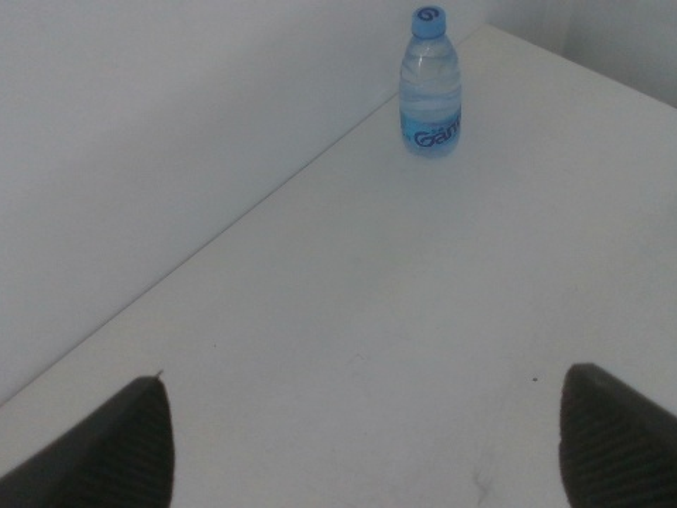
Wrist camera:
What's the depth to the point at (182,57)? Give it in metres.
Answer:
roughly 0.543 metres
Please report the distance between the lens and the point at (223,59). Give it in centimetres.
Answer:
roughly 57.8 centimetres
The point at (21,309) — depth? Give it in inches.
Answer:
roughly 22.4 inches
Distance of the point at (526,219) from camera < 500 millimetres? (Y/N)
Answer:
N
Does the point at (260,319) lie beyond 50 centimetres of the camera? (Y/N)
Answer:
Y
